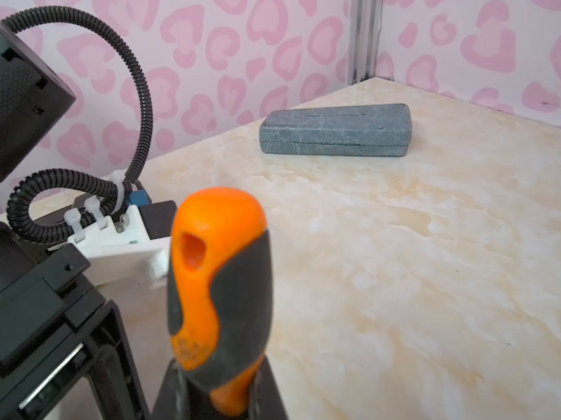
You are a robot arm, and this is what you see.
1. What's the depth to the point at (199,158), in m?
About 0.410 metres.
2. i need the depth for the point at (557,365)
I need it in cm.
About 21.5 centimetres.
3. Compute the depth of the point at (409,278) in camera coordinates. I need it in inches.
About 10.1 inches.
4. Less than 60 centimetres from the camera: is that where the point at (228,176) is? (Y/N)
Y.
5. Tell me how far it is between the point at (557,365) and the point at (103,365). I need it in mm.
About 237 millimetres.
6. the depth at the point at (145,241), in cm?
About 17.6 centimetres.
